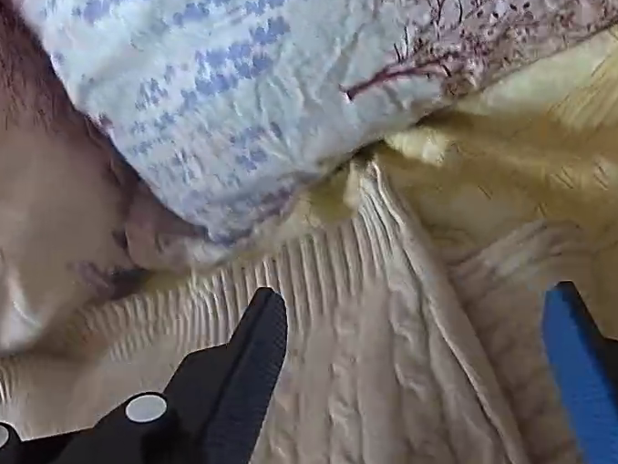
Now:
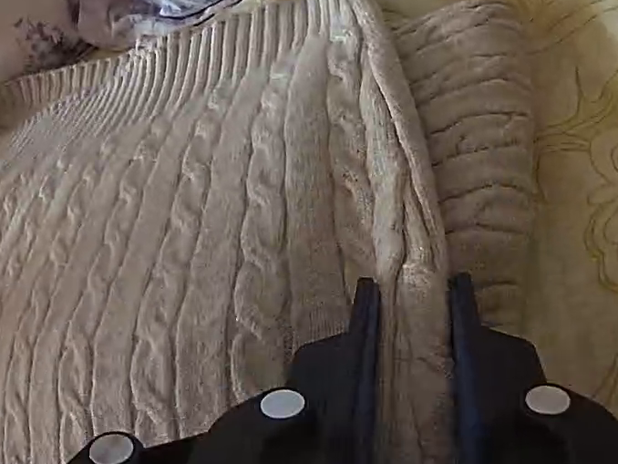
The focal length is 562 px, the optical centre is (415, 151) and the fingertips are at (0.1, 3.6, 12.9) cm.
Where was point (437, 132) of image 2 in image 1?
[518, 390]
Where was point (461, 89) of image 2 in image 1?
[533, 339]
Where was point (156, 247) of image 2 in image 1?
out of view
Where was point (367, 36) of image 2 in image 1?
[426, 287]
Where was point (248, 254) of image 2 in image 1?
out of view
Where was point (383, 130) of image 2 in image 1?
[461, 407]
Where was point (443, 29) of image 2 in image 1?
[503, 269]
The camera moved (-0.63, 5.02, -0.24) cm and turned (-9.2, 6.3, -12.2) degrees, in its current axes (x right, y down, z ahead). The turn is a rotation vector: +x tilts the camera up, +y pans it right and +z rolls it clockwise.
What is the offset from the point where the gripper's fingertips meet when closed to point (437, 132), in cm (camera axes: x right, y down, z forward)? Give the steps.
Same point in image 1: (518, 390)
Lens distortion: too large to triangulate
Estimated depth ≈ 15.0 cm
Right of the camera = (x - centre x) * depth / focal length = (437 - 415) * 15.0 / 562 = 0.6 cm
Down from the camera = (y - centre y) * depth / focal length = (132 - 151) * 15.0 / 562 = -0.5 cm
Offset = (right, down, depth) - fingertips = (0.6, -0.5, 15.0) - (0.1, 3.6, 12.9) = (0.5, -4.1, 2.1) cm
Between the fingers? no
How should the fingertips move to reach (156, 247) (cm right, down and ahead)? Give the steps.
Same point in image 1: out of view, so can't triangulate
Estimated depth ≈ 14.9 cm
Right of the camera ≈ -7.5 cm
Down from the camera ≈ 2.8 cm
Offset = (right, down, depth) - fingertips = (-7.5, 2.8, 14.9) - (0.1, 3.6, 12.9) = (-7.6, -0.8, 2.0) cm
Between the fingers? no
